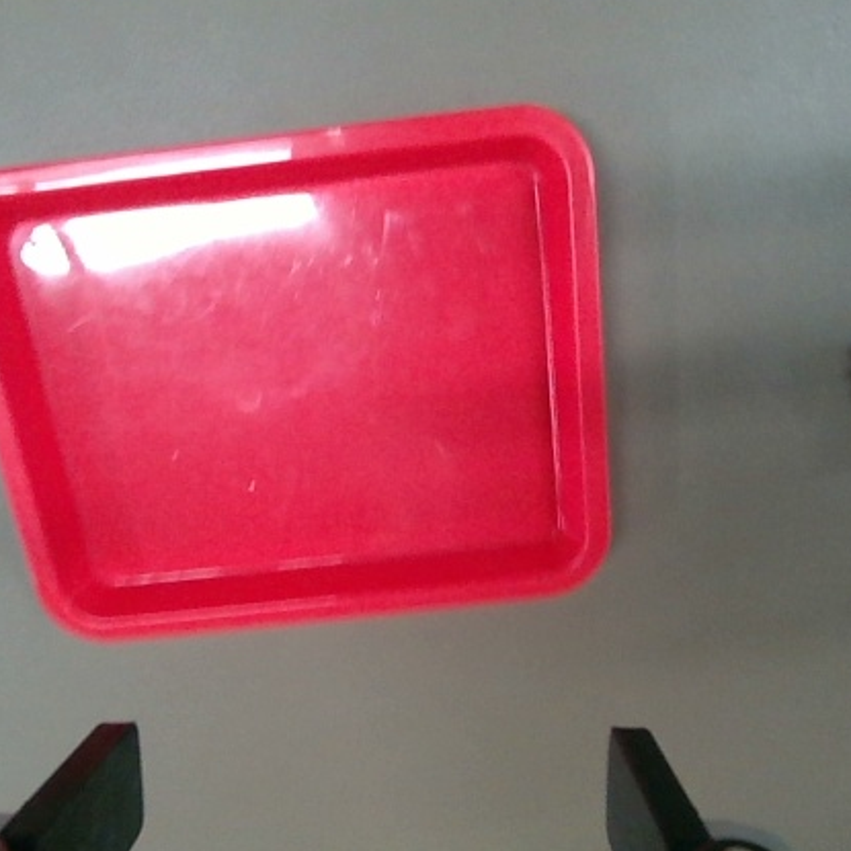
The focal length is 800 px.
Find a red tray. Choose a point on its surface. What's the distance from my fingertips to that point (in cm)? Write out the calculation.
Where the fingertips would meet: pixel (374, 774), depth ~ 16.4 cm
Red tray: pixel (288, 372), depth ~ 44.7 cm
Forward = object depth - fingertip depth = 44.7 - 16.4 = 28.3 cm
Right of the fingertips ~ -6.6 cm
Down from the fingertips ~ -12.0 cm
Distance = sqrt(forward**2 + right**2 + down**2) = sqrt(28.3**2 + (-6.6)**2 + (-12.0)**2) = 31.4 cm
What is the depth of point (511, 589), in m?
0.46
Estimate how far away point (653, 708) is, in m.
0.52
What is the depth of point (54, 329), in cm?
43.6
